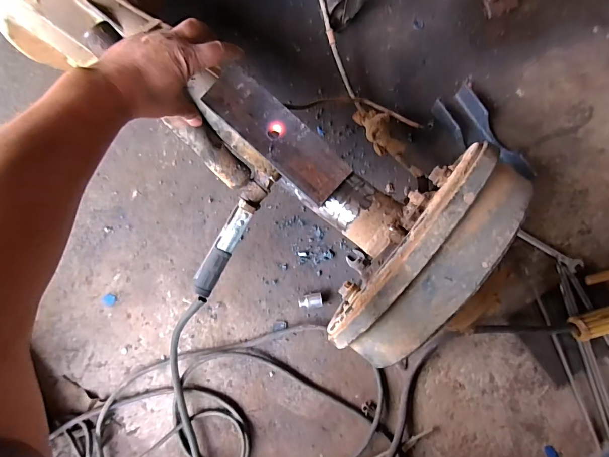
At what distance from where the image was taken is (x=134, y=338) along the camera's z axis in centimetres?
63.0

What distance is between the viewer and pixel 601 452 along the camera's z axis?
21.23 inches

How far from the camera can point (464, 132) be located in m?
0.657

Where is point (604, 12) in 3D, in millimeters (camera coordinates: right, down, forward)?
(556, -400, 658)

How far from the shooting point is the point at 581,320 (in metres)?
0.542

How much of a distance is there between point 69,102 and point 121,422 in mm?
550

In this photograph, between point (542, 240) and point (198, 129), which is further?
point (542, 240)

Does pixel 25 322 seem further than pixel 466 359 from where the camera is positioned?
No

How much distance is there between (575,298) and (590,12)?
0.532m

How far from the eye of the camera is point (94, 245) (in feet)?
2.169

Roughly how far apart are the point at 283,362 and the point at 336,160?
372mm

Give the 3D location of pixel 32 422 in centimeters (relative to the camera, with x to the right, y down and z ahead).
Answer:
(-15.4, 11.0, 20.2)

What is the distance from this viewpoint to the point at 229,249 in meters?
0.533

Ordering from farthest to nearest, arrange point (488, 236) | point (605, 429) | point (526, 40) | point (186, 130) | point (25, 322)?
1. point (526, 40)
2. point (605, 429)
3. point (186, 130)
4. point (488, 236)
5. point (25, 322)

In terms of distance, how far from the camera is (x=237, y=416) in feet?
1.966

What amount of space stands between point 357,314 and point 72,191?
0.275 metres

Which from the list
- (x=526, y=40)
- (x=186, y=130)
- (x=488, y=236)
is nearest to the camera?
(x=488, y=236)

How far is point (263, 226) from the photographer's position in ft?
2.134

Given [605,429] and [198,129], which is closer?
[198,129]

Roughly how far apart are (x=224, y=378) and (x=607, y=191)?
732 mm

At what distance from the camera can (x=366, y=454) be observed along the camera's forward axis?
1.859 feet

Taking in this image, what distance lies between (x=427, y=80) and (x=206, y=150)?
0.442 meters

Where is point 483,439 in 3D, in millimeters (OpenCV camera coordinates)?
(285, 336, 565)
